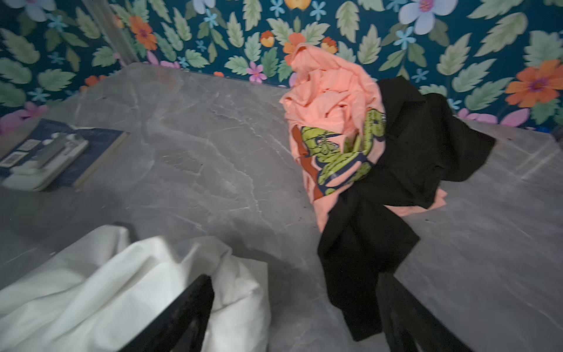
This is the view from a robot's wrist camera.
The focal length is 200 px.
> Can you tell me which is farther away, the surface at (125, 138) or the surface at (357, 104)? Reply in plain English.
It's the surface at (125, 138).
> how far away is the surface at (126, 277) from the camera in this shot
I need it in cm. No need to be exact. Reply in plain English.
The camera is 16 cm from the surface at (126, 277).
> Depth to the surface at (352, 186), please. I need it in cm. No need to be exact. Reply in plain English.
Depth: 29 cm.
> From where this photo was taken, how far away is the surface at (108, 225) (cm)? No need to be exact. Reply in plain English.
The camera is 27 cm from the surface at (108, 225).
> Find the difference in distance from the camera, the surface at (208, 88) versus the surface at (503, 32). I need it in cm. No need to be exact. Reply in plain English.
The surface at (208, 88) is farther by 18 cm.
